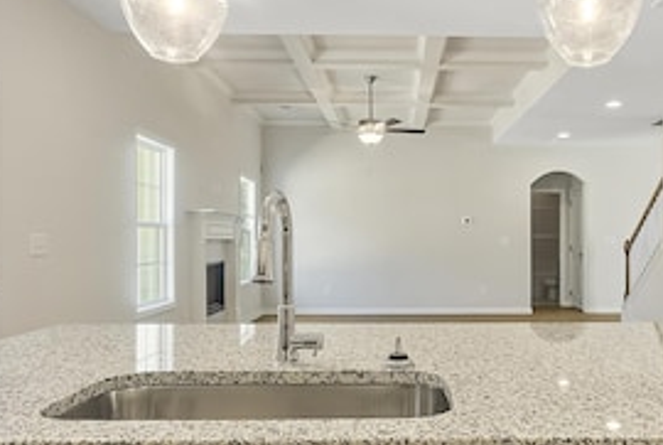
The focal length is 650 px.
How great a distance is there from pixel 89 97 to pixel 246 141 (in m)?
4.17

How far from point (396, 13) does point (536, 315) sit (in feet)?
20.5

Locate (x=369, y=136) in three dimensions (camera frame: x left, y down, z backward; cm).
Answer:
(-44, -89, -670)

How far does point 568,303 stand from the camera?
32.9 ft

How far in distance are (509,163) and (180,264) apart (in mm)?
5220

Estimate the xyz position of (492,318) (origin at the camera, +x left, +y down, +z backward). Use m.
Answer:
(-2.35, 1.38, -9.03)

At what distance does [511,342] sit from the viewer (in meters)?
1.74

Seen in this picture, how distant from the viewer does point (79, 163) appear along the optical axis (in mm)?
4386

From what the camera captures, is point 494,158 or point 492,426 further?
point 494,158

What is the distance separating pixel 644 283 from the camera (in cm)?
714

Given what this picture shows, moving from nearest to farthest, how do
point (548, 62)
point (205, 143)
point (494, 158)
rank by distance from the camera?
point (548, 62), point (205, 143), point (494, 158)

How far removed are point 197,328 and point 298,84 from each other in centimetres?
541

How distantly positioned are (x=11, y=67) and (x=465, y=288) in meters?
6.96

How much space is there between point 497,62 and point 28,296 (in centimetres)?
410

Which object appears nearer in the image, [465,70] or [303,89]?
[465,70]

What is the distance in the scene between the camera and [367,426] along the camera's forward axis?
1044 millimetres

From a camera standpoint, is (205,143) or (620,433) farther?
(205,143)

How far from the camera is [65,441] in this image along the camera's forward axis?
3.26 ft

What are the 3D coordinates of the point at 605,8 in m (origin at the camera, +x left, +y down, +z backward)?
(-0.80, -0.62, -1.79)

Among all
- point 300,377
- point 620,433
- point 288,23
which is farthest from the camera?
point 288,23

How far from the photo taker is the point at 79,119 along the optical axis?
4.41 m

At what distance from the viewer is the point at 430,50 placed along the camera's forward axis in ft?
17.2

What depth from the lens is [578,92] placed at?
5660 millimetres
